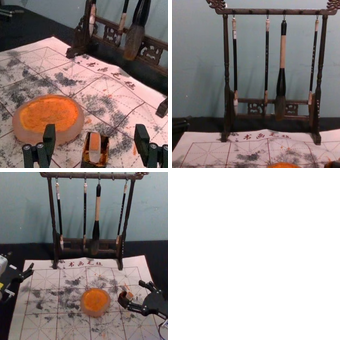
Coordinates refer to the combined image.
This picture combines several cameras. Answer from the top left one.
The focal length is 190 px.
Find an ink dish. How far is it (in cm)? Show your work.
Pixel: (50, 117)
Edge pixels: (12, 117), (84, 122)
Size in pixels = √((84 − 12)² + (122 − 117)²) = 72 px
Physical size ≈ 10.3 cm
Depth = focal length × physical size / size in pixels = 190 × 10.3 / 72 = 27.2 cm
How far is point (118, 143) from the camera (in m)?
0.265
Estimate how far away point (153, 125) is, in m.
0.294
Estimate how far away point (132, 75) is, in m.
0.422
